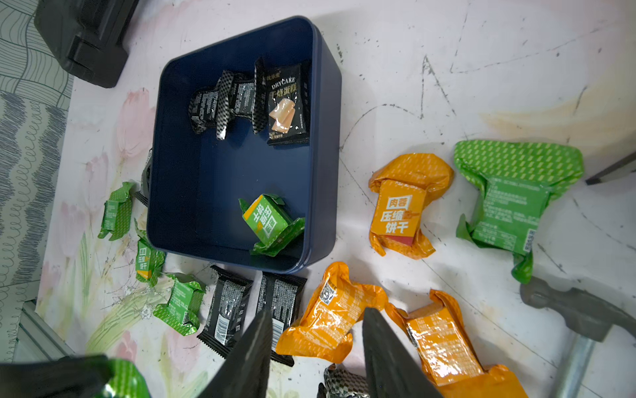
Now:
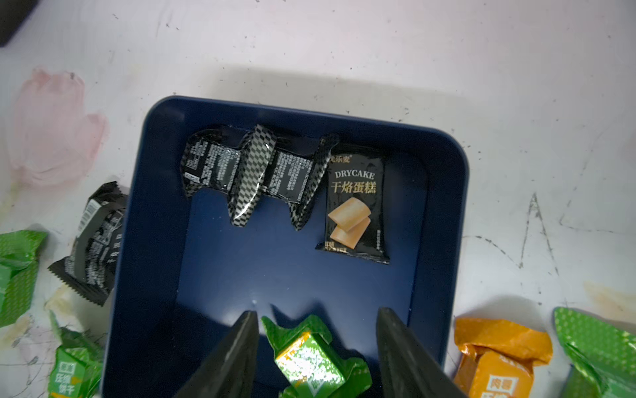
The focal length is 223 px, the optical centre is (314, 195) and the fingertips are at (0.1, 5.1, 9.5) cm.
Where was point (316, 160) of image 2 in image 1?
[257, 80]
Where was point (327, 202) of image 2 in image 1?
[269, 108]
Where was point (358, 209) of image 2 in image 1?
[286, 104]
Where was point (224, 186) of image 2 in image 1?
[211, 117]
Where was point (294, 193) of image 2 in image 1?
[248, 107]
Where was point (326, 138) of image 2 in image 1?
[259, 62]
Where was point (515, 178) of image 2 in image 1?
[408, 49]
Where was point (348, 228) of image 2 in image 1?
[282, 119]
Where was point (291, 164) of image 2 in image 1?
[245, 89]
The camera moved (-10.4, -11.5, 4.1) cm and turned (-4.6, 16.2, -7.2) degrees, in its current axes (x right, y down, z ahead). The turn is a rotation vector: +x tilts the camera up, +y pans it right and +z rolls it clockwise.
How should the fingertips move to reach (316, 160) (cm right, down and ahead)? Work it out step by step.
In image 1: (257, 80)
Lens distortion: small
With the camera's turn undone = (257, 80) rotated by (4.6, -16.2, 7.2) degrees = (197, 29)
Shift in y = 29 - 160 = -131 px
Pixels from centre = 29 - 195 = -166 px
Depth = (focal length · move down - pixels from centre · move ahead) / shift = (223 · (-11.5) - (-166) · 4.1) / (-131) = (-2564.5 - (-680.6)) / (-131) = -1883.9 / (-131) = 14.4 cm
Right of the camera ≈ 0.2 cm
Down from the camera ≈ -2.1 cm
Offset = (right, down, depth) - fingertips = (0.2, -2.1, 14.4) - (0.1, 5.1, 9.5) = (0.1, -7.2, 4.9) cm
Would closing now pinch that exact spot? no
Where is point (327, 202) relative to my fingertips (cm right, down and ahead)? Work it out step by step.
In image 1: (269, 108)
Lens distortion: small
With the camera's turn undone = (269, 108) rotated by (4.6, -16.2, 7.2) degrees = (209, 66)
Shift in y = 66 - 202 = -136 px
Pixels from centre = 66 - 195 = -129 px
Depth = (focal length · move down - pixels from centre · move ahead) / shift = (223 · (-11.5) - (-129) · 4.1) / (-136) = (-2564.5 - (-528.9)) / (-136) = -2035.6 / (-136) = 15.0 cm
Right of the camera = (x - centre x) · depth / focal length = (327 - 314) · 15.0 / 223 = 0.9 cm
Down from the camera = (y - centre y) · depth / focal length = (202 - 195) · 15.0 / 223 = 0.5 cm
Offset = (right, down, depth) - fingertips = (0.9, 0.5, 15.0) - (0.1, 5.1, 9.5) = (0.8, -4.6, 5.5) cm
Would closing now pinch that exact spot? no
